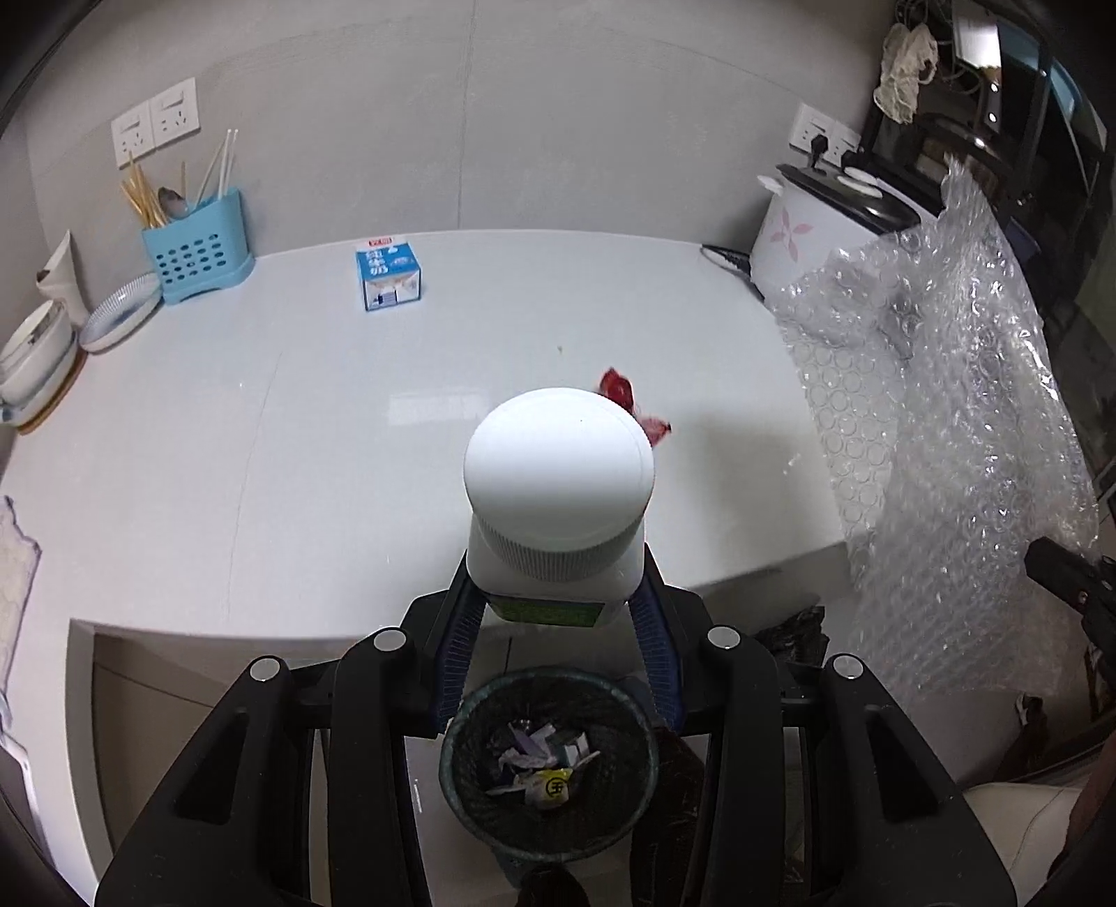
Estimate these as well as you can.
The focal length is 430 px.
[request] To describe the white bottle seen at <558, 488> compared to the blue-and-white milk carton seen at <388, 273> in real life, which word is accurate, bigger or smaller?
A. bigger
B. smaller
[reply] B
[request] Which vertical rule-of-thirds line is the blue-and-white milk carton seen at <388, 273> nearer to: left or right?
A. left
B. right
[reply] A
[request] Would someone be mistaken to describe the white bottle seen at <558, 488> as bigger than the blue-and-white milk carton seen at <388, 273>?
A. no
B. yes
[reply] B
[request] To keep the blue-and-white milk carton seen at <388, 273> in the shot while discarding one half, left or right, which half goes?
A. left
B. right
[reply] B
